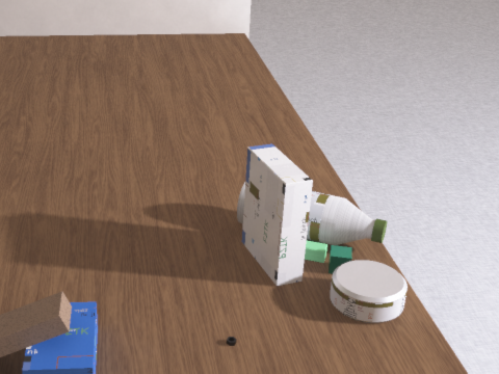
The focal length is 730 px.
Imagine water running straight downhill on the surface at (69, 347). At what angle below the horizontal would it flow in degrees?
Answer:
About 0°.
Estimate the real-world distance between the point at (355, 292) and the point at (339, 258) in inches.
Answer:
About 3 inches.
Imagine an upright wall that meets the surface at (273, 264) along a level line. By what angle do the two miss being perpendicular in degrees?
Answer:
About 89°.
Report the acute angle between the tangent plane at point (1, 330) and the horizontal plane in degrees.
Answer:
About 22°.
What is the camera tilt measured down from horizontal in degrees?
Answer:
About 27°.
